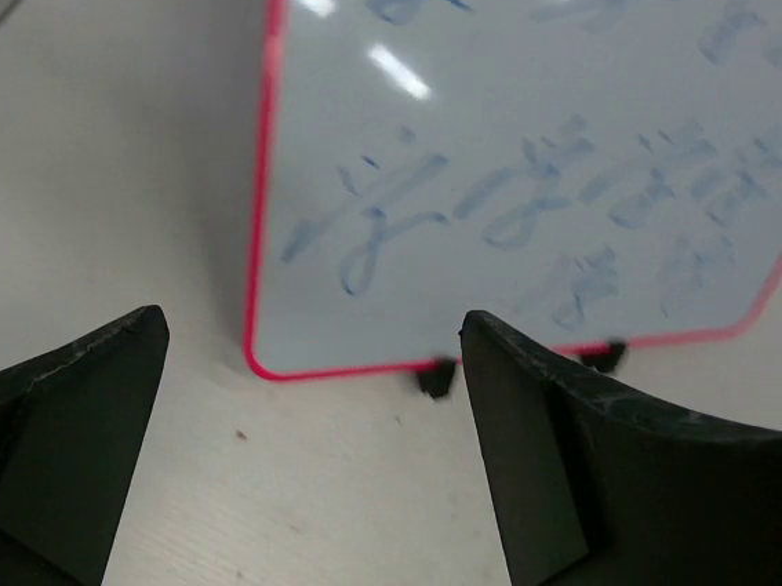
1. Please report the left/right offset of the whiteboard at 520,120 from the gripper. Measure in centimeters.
right: 10.8 cm
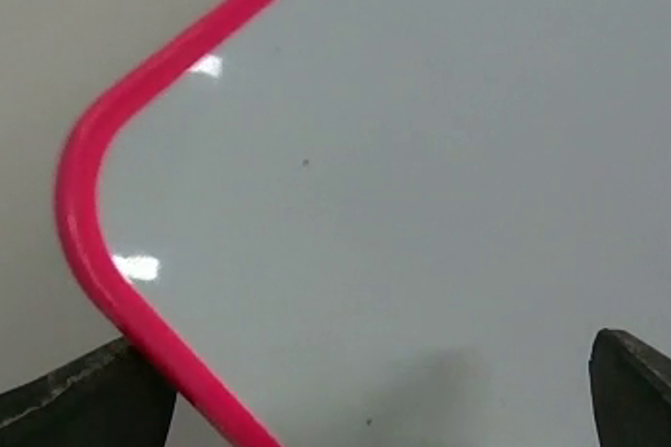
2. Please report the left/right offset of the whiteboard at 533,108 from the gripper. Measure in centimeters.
right: 4.1 cm
